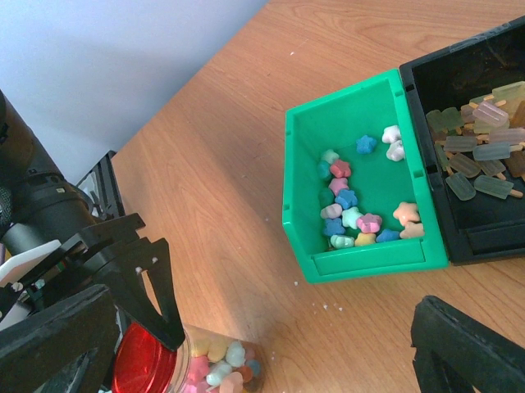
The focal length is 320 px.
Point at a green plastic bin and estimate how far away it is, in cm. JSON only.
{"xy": [330, 122], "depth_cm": 35.4}
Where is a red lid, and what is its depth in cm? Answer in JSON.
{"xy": [144, 364], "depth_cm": 22.3}
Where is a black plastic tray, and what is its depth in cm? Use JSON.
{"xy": [484, 227], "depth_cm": 22.9}
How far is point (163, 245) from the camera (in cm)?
24.8
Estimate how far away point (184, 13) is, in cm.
68.9
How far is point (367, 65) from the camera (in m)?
0.44
